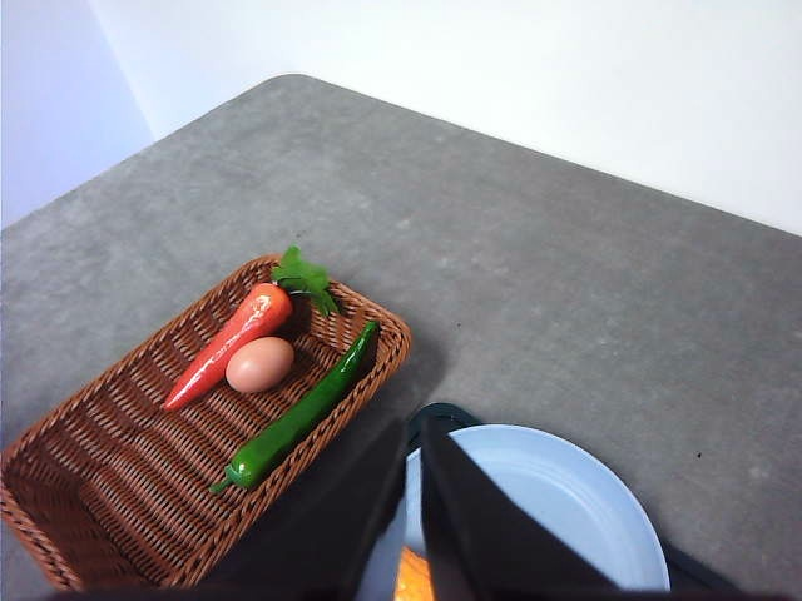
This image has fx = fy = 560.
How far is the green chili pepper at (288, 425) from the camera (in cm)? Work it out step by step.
Real size ~ 14.5 cm
Edge pixels: (232, 482), (366, 348)
Size in pixels = sqrt((366 - 232)**2 + (482 - 348)**2) = 190 px
Depth = focal length * real size / size in pixels = 560 * 14.5 / 190 = 42.7 cm
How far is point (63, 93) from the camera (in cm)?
113.1
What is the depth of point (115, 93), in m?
1.226
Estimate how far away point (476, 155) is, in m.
0.746
